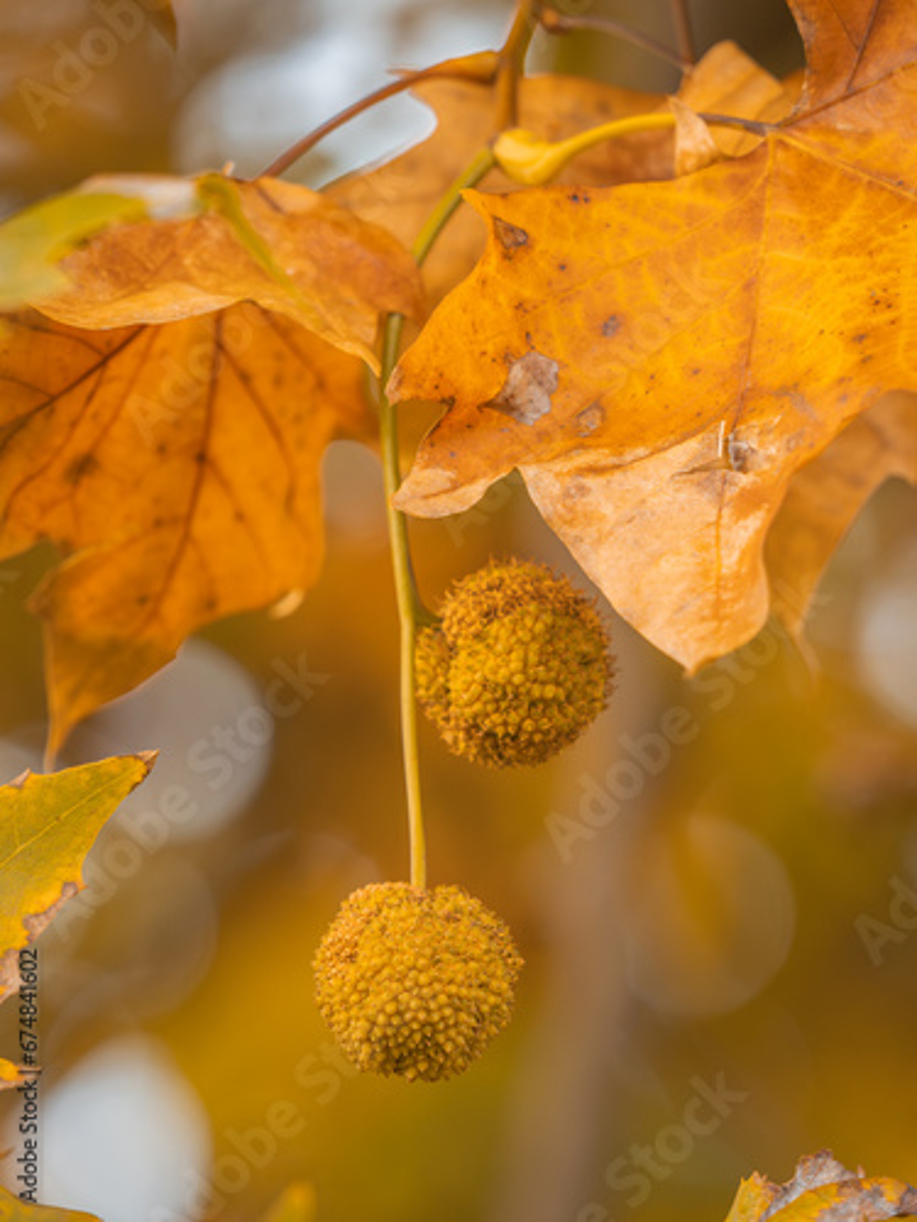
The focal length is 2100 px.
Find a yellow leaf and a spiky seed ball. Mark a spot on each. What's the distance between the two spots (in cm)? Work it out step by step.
Yellow leaf: pixel (243, 267), depth ≈ 30.0 cm
Spiky seed ball: pixel (416, 978), depth ≈ 29.2 cm
Gap in the image plane ≈ 10.4 cm
Depth gap = 30.0 - 29.2 = 0.8 cm
Distance = √(gap in the image plane² + depth gap²) = √(10.4² + 0.8²) = 10.4 cm
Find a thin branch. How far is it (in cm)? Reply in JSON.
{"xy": [375, 101], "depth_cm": 35.8}
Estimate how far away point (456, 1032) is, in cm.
29.2
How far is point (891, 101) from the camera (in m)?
0.301
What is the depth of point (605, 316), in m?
0.297
